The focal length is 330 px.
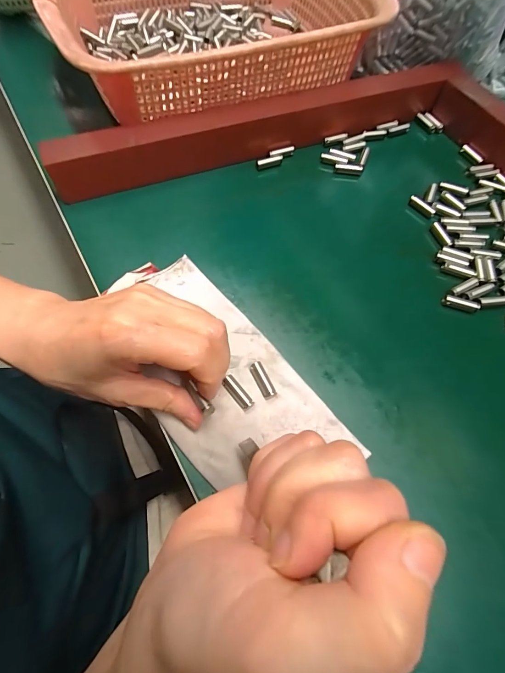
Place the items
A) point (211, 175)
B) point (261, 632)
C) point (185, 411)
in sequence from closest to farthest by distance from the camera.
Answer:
point (261, 632) → point (185, 411) → point (211, 175)

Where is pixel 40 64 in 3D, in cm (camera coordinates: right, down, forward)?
(-25.2, -32.2, 39.5)

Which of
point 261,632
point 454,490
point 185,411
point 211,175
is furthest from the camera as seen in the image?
point 454,490

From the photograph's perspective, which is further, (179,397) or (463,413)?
(463,413)

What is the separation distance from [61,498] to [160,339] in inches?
6.17

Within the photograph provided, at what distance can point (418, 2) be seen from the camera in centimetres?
29.7

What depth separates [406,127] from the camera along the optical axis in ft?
1.089

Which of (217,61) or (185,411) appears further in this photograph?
(217,61)

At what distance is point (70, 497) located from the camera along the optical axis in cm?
23.5

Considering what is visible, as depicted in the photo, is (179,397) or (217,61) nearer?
(179,397)

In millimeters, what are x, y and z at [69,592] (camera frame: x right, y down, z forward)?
(-120, 168, 218)

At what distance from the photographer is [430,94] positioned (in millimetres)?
325

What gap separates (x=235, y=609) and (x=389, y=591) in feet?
0.126

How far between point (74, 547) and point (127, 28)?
0.501 m

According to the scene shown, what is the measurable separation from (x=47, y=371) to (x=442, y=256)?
11.29 inches

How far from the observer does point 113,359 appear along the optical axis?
0.516ft

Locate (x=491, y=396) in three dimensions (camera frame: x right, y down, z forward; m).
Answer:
(0.394, 0.098, 0.539)

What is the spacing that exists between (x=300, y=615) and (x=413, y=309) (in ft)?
1.915

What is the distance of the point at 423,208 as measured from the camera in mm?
286

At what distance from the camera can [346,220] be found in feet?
1.698

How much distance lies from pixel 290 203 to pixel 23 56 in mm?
372

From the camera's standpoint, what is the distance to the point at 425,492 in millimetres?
527

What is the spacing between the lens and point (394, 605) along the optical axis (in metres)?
0.070
